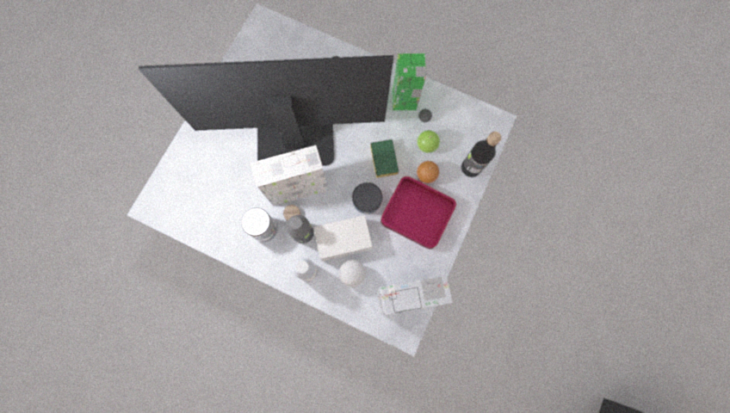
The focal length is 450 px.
real distance the bottle at <480, 155> to the point at <600, 164>:
1.4 m.
the point at <306, 145>–the sponge at <384, 158> distance:
0.2 m.
the point at <306, 145> observed depth:
1.3 m.
the bottle at <480, 155> distance to camera:
1.1 m.
the sponge at <384, 158> depth value:
1.3 m.
